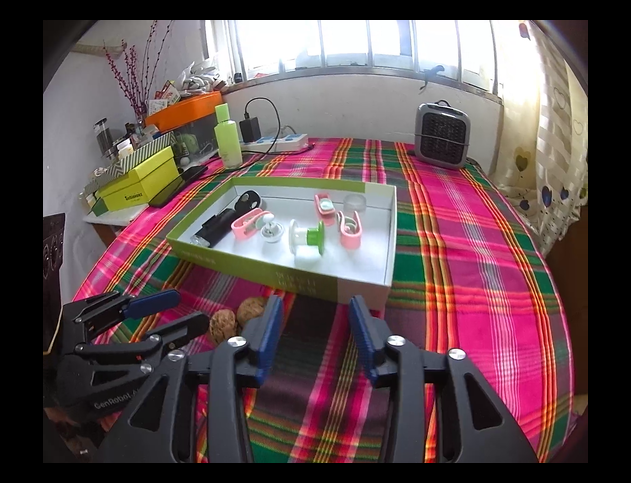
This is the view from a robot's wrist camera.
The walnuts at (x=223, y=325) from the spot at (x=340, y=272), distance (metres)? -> 0.111 metres
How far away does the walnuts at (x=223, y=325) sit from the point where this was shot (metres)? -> 0.136 metres
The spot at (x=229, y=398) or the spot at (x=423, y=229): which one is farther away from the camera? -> the spot at (x=423, y=229)
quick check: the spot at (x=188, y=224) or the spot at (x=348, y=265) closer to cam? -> the spot at (x=348, y=265)
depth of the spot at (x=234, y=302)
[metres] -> 0.178 metres
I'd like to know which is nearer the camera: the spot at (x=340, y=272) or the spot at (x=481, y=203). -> the spot at (x=340, y=272)
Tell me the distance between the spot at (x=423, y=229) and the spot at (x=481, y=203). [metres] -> 0.160 metres
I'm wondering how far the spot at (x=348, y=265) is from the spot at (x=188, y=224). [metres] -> 0.202 metres
